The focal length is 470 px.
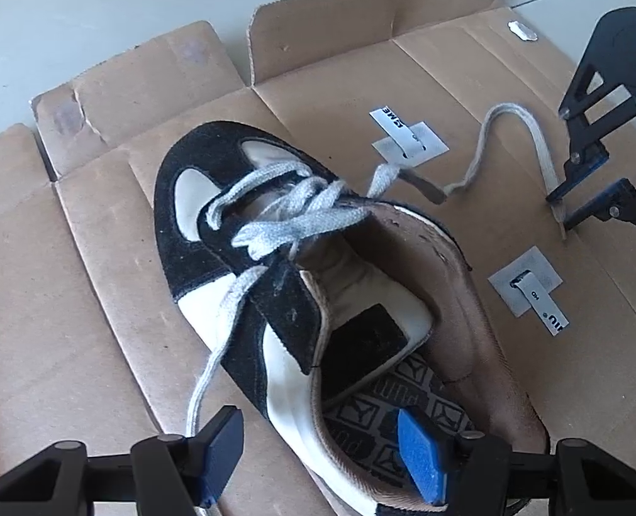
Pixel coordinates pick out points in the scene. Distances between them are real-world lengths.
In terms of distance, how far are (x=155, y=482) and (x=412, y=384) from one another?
145mm

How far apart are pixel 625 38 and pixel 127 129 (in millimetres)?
306

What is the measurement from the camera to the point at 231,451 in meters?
0.123

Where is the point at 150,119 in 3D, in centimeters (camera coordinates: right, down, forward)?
(-11.5, -9.7, 29.9)

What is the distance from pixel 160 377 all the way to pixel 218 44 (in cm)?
23.4

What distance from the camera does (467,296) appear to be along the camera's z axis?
16.5cm

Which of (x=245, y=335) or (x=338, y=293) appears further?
(x=338, y=293)

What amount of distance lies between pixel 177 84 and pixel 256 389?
0.228 metres

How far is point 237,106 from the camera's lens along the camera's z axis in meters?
0.313

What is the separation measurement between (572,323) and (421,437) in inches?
7.36

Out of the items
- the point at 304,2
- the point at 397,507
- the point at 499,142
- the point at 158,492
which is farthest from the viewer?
the point at 499,142

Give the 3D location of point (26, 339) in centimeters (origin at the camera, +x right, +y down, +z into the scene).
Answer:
(-16.8, 4.3, 23.0)

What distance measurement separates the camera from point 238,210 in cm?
20.2

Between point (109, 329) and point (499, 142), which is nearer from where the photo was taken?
point (109, 329)

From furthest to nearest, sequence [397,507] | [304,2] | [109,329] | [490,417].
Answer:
[304,2], [109,329], [490,417], [397,507]

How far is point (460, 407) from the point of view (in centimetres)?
19.9

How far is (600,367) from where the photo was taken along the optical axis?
0.242 metres

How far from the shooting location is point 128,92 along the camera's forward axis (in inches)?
11.50

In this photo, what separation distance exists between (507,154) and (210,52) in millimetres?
224

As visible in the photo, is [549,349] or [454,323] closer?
[454,323]

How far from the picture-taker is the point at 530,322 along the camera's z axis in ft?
0.827

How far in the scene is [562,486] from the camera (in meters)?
0.071

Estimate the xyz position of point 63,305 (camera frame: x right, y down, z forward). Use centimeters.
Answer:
(-14.7, 2.4, 24.1)
